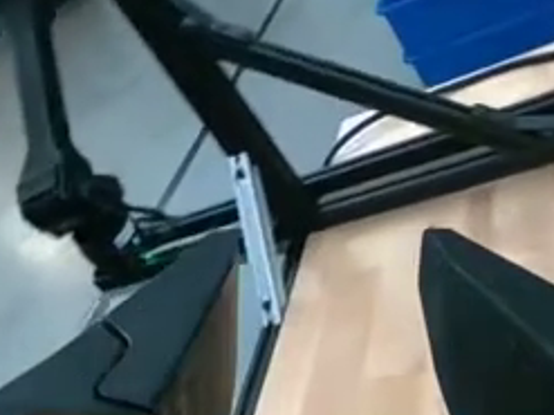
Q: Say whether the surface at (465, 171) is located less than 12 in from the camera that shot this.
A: Nope
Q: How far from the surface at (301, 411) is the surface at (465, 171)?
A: About 9.3 in
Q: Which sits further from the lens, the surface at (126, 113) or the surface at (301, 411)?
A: The surface at (126, 113)
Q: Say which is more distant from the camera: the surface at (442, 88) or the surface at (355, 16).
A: The surface at (355, 16)
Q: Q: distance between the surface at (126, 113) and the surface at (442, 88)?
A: About 146.1 in
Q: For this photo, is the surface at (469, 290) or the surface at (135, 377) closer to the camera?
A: The surface at (135, 377)
